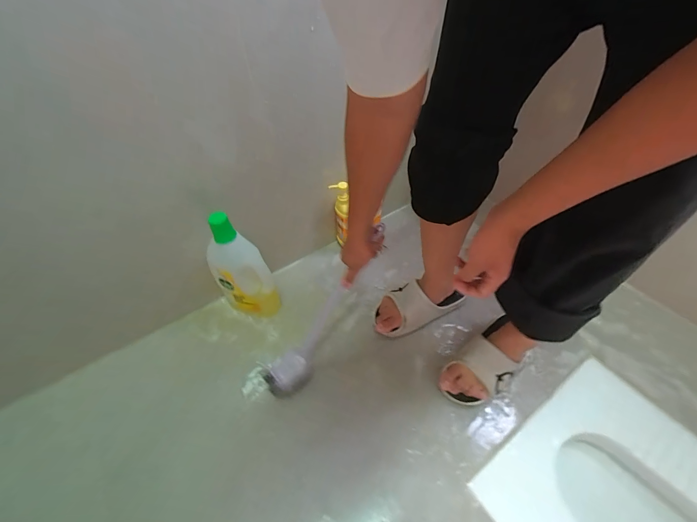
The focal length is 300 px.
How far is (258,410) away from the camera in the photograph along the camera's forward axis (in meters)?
0.73

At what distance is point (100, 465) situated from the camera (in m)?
0.61

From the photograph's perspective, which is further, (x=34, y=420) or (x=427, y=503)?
(x=34, y=420)

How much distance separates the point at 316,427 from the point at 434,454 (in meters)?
0.27

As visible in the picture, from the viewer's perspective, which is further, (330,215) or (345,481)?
(330,215)

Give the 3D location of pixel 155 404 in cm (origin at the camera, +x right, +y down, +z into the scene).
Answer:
(-44.6, 33.3, 69.7)

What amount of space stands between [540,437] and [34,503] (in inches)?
44.93

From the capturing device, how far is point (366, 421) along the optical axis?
0.72 meters

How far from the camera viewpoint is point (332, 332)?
2.691 ft

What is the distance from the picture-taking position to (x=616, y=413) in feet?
2.24

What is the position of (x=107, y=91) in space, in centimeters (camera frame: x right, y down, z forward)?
(-22.4, -15.6, 27.9)

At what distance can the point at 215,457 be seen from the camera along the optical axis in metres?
0.66

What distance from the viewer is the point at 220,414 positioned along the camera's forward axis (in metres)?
0.69

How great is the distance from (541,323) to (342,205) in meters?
0.55

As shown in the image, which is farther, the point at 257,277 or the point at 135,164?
the point at 257,277

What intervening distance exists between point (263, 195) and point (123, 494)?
0.67 metres

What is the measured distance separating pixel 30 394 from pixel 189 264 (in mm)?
463

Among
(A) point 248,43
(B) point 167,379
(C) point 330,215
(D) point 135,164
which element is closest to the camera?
(D) point 135,164

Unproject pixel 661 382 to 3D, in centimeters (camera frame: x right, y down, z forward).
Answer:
(76.1, 29.7, 73.4)

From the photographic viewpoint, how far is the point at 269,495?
64.2 centimetres

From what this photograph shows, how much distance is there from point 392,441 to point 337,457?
0.13 metres

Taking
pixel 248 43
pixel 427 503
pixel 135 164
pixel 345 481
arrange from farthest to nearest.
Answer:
pixel 345 481 > pixel 427 503 > pixel 248 43 > pixel 135 164

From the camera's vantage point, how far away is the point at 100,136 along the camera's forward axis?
27.6 cm
